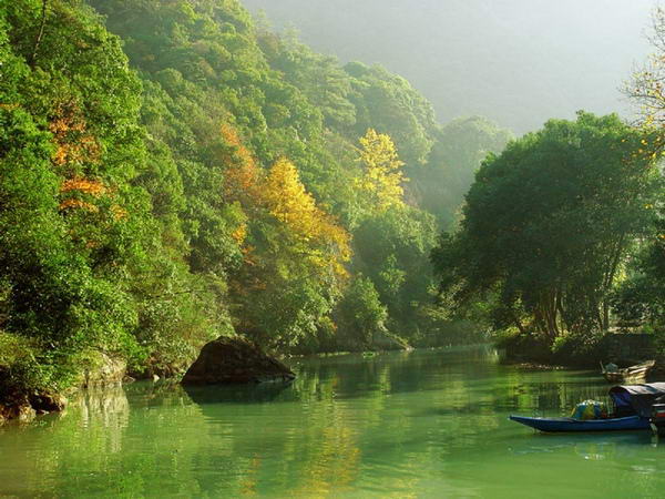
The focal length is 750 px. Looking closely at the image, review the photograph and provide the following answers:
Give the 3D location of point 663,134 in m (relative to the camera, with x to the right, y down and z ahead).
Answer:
(6.69, -2.32, 15.19)

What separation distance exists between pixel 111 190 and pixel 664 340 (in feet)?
72.6

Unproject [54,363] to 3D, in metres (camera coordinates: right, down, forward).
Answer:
(-7.21, 2.95, 19.52)

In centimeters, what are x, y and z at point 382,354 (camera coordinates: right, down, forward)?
(403, 838, 6009)

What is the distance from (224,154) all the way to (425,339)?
29.9 metres

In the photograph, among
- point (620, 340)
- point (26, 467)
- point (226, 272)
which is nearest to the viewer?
point (26, 467)

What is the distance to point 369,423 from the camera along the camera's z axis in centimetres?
1844

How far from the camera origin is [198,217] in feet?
150

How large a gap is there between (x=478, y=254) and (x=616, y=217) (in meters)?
8.47

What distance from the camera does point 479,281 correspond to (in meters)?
42.9

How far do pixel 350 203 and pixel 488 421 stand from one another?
52.9 m

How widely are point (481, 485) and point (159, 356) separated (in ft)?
88.9

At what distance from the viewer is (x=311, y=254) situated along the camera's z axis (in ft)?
185

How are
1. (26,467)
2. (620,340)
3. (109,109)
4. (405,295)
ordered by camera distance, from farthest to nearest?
(405,295) > (620,340) > (109,109) > (26,467)

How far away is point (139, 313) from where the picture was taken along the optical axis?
101 ft

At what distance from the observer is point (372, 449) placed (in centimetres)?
1454

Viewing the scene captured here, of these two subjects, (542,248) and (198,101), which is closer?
(542,248)

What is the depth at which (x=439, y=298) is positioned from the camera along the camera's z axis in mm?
47688

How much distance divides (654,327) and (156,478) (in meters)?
26.6

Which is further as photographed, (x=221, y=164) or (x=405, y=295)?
(x=405, y=295)

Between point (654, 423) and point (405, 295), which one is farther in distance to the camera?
point (405, 295)

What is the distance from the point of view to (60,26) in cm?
2500

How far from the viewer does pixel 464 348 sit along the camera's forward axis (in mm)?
68750
